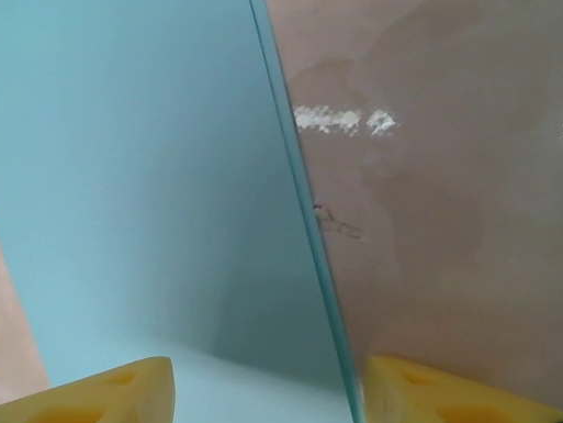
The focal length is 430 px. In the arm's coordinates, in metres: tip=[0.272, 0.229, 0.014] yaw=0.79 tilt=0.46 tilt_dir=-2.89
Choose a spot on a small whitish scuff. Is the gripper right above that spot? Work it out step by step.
Small whitish scuff: at (324, 119)
Spot straight below the gripper: (282, 359)
Offset right in the picture ~ 0.008 m
Offset up in the picture ~ 0.054 m
Picture right, in the arm's axes = (cos(yaw), sin(yaw)) = (cos(0.79), sin(0.79)) = (0.704, 0.710)
Picture up, in the arm's axes = (-sin(yaw), cos(yaw)) = (-0.710, 0.704)
Move = offset right * picture right + offset up * picture up = 0.008 * (0.704, 0.710) + 0.054 * (-0.710, 0.704) = (-0.033, 0.044) m
New position = tip + move = (0.272, 0.229) + (-0.033, 0.044) = (0.239, 0.273) m
Distance to move = sqrt((-0.033)**2 + 0.044**2) = 0.055 m
Lined up (within 0.02 m)? 0.055 >= 0.02, so no
